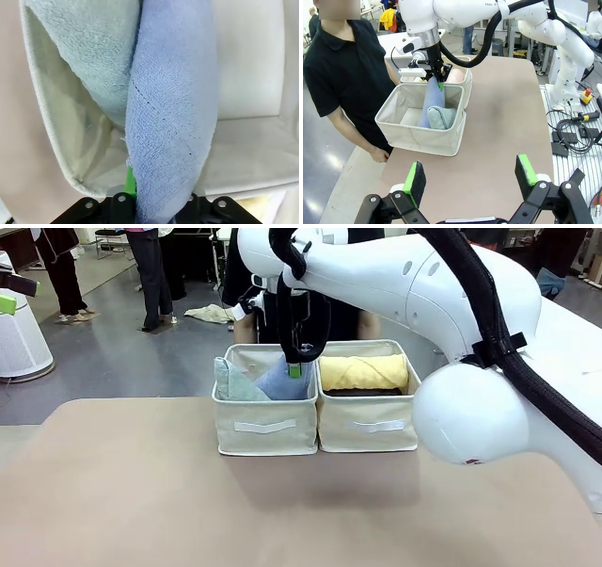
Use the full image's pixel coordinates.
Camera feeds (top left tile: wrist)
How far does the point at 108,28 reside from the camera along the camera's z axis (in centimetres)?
12.9

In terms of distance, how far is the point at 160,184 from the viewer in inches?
3.93

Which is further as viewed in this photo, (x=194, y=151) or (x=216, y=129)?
(x=216, y=129)

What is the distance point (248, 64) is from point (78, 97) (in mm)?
217

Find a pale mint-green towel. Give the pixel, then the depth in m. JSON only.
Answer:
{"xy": [87, 35], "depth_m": 0.125}

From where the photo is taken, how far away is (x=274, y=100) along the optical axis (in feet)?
0.906

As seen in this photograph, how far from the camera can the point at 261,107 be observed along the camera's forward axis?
283 mm

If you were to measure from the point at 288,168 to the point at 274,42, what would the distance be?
16.5 cm

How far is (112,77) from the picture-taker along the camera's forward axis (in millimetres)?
164

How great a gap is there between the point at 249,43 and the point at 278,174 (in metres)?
0.167

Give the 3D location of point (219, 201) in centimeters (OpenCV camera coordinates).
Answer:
(3.5, 4.5, 9.7)

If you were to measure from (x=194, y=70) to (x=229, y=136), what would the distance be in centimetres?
16.7

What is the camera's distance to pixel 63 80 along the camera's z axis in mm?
184

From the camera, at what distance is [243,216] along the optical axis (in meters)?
0.084

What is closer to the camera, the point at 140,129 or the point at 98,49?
the point at 140,129

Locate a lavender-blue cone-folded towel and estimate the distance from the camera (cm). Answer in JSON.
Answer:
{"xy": [172, 117], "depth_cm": 11.3}

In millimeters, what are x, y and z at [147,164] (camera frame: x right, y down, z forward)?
(-1, 26, 106)

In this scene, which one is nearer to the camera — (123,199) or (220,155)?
(123,199)

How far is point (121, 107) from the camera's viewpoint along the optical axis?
214mm
